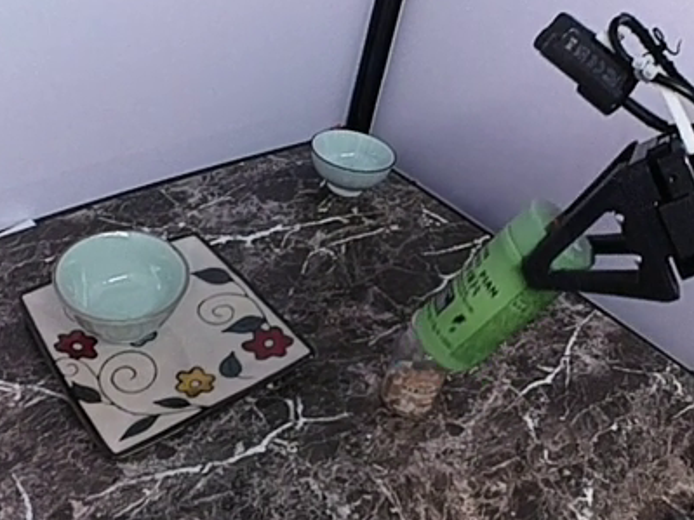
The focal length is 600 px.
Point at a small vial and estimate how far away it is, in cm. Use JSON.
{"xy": [413, 381], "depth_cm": 49.0}
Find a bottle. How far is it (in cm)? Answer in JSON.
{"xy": [486, 303], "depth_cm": 32.7}
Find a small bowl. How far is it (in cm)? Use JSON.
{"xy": [119, 280], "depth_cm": 49.1}
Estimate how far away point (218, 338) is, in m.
0.516
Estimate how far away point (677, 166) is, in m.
0.238
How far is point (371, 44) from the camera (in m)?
0.893
